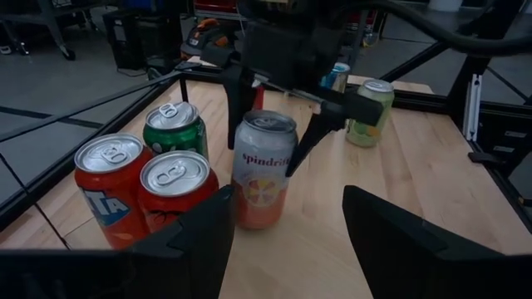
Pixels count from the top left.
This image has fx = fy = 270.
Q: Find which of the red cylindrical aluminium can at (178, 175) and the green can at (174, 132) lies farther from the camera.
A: green can
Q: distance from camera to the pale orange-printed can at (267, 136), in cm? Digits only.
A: 25.7
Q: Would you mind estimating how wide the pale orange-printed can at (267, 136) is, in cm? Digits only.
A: 5.4
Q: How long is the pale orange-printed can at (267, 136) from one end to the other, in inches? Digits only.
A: 5.3
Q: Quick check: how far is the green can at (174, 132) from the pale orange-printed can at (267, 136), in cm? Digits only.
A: 9.7
